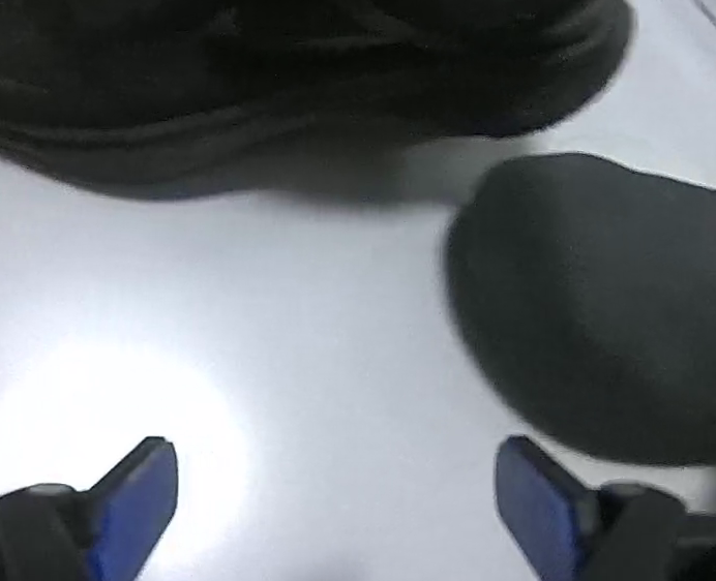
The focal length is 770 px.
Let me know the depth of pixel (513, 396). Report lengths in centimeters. 30.6 cm.
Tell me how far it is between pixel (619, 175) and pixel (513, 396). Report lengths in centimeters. 10.0 cm.
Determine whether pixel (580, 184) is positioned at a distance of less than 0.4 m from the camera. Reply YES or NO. YES.
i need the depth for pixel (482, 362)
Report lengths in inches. 12.1 in.
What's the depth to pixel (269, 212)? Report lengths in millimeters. 300 mm.
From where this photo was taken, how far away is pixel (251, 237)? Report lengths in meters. 0.293 m.
